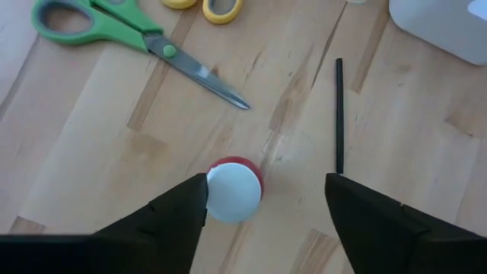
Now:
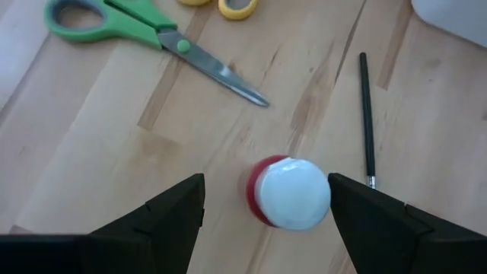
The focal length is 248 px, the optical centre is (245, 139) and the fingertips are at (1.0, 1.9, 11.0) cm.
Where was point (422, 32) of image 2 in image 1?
[396, 38]
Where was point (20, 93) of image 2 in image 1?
[15, 94]
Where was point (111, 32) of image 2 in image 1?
[99, 36]
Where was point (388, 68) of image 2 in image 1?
[362, 74]
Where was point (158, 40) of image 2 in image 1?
[145, 45]
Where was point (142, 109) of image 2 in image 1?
[131, 111]
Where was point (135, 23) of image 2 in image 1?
[122, 28]
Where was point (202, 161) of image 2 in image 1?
[188, 159]
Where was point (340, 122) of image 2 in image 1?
[315, 124]
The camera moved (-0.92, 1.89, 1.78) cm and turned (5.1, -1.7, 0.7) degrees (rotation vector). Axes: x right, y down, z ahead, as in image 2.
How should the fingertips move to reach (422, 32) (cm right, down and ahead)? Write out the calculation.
Match in image 1: (396, 38)
Lens distortion: small
Without the rotation = (396, 38) rotated by (-5.1, 1.7, -0.7) degrees = (400, 59)
Shift in y = 59 − 32 = 27 px
Pixels from centre = 59 − 139 = -80 px
Depth = (focal length × move down − pixels from centre × move ahead) / shift = (248 × 1.89 − (-80) × 1.78) / 27 = (468.72 − (-142.4)) / 27 = 611.12 / 27 = 22.6 cm
Right of the camera ≈ 16.4 cm
Down from the camera ≈ -9.9 cm
From the fingertips = (right, down, depth) − fingertips = (16.4, -9.9, 22.6) − (1.0, 1.9, 11.0) = (15.4, -11.8, 11.6) cm
Is that point where the fingertips would close? no
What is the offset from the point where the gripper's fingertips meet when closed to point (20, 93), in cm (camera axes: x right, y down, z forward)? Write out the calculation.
Match in image 1: (15, 94)
Lens distortion: small
Without the rotation = (15, 94) rotated by (-5.1, 1.7, -0.7) degrees = (30, 120)
Shift in y = 120 − 93 = 27 px
Pixels from centre = 120 − 139 = -19 px
Depth = (focal length × move down − pixels from centre × move ahead) / shift = (248 × 1.89 − (-19) × 1.78) / 27 = (468.72 − (-33.82)) / 27 = 502.54 / 27 = 18.6 cm
Right of the camera ≈ -17.1 cm
Down from the camera ≈ -3.5 cm
From the fingertips = (right, down, depth) − fingertips = (-17.1, -3.5, 18.6) − (1.0, 1.9, 11.0) = (-18.1, -5.4, 7.6) cm
Is that point where the fingertips would close? no
